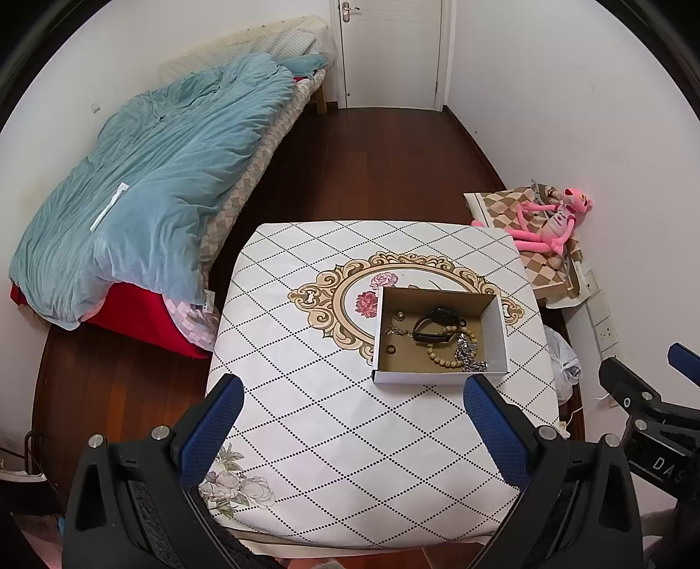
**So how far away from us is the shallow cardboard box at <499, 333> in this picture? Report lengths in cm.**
approximately 33.2cm

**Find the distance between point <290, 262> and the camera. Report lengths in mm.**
approximately 486mm

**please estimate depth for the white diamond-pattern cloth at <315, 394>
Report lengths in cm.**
approximately 36.2cm

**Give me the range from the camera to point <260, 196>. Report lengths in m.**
approximately 1.301m

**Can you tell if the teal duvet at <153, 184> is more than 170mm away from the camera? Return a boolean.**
true

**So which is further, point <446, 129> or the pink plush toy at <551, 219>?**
point <446, 129>

